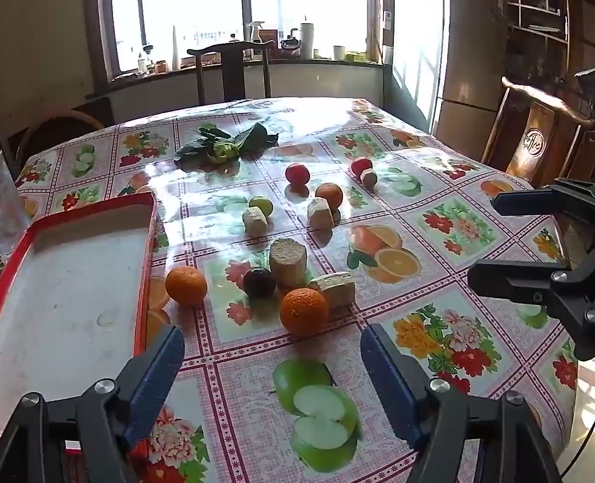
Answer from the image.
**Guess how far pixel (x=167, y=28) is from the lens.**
Somewhere near 1200 millimeters.

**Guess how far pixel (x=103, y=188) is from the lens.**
Somewhere near 382 millimeters.

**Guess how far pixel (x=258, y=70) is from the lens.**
Somewhere near 1394 millimeters.

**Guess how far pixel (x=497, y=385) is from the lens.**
Somewhere near 169 millimeters.

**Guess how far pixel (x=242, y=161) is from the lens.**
Somewhere near 444 millimeters.

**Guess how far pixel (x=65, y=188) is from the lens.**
Somewhere near 370 millimeters.

